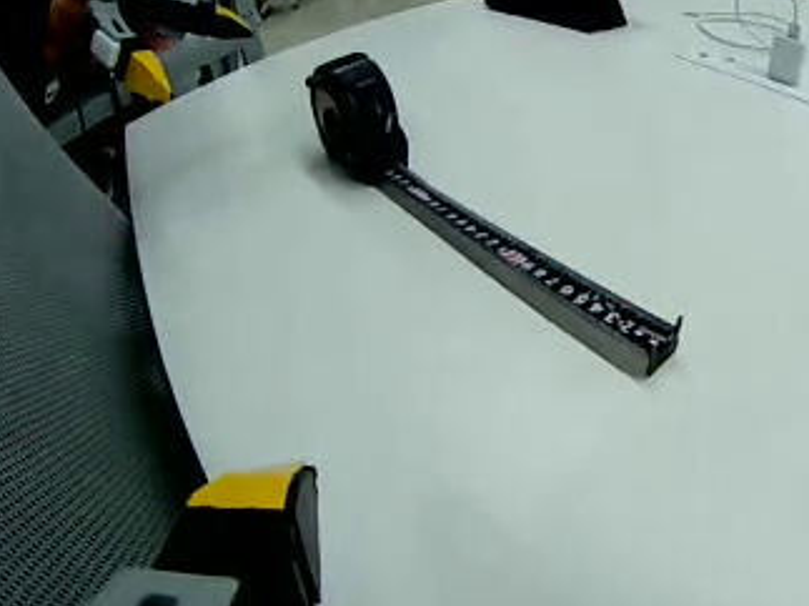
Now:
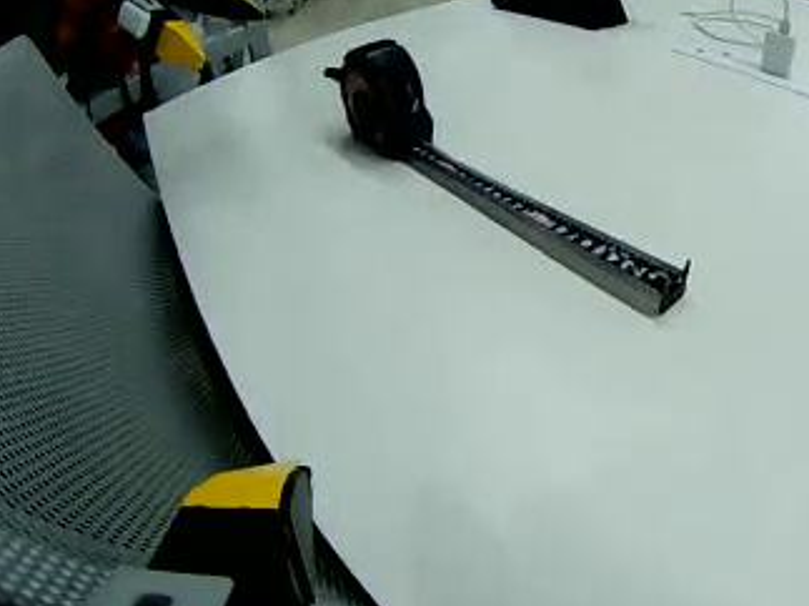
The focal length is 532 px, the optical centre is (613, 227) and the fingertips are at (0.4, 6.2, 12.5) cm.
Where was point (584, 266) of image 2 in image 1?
[566, 317]
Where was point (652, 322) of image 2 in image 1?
[639, 385]
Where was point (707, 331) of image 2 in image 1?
[700, 390]
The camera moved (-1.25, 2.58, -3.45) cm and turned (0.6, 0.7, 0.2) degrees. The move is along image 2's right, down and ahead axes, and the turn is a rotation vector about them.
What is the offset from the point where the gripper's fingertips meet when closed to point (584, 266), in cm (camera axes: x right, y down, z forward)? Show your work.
In image 1: (566, 317)
Lens distortion: small
Without the rotation = (566, 317) rotated by (-0.6, -0.7, -0.2) degrees = (560, 323)
Parallax in y = 323 - 266 = 57 px
Pixels from centre = 323 - 227 = 96 px
Depth = (focal length × move down - pixels from centre × move ahead) / parallax = (532 × 2.58 - 96 × (-3.45)) / 57 = (1372.56 - (-331.2)) / 57 = 1703.76 / 57 = 29.9 cm
Right of the camera = (x - centre x) × depth / focal length = (584 - 613) × 29.9 / 532 = -1.6 cm
Down from the camera = (y - centre y) × depth / focal length = (266 - 227) × 29.9 / 532 = 2.2 cm
Offset = (right, down, depth) - fingertips = (-1.6, 2.2, 29.9) - (0.4, 6.2, 12.5) = (-2.0, -4.0, 17.4) cm
Would closing now pinch that exact spot? no
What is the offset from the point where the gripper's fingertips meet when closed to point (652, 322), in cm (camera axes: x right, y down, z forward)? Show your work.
In image 1: (639, 385)
Lens distortion: small
Without the rotation = (639, 385) rotated by (-0.6, -0.7, -0.2) degrees = (633, 391)
Parallax in y = 391 - 322 = 69 px
Pixels from centre = 391 - 227 = 164 px
Depth = (focal length × move down - pixels from centre × move ahead) / parallax = (532 × 2.58 - 164 × (-3.45)) / 69 = (1372.56 - (-565.8)) / 69 = 1938.36 / 69 = 28.1 cm
Right of the camera = (x - centre x) × depth / focal length = (652 - 613) × 28.1 / 532 = 2.1 cm
Down from the camera = (y - centre y) × depth / focal length = (322 - 227) × 28.1 / 532 = 5.0 cm
Offset = (right, down, depth) - fingertips = (2.1, 5.0, 28.1) - (0.4, 6.2, 12.5) = (1.7, -1.2, 15.6) cm
Would closing now pinch that exact spot? no
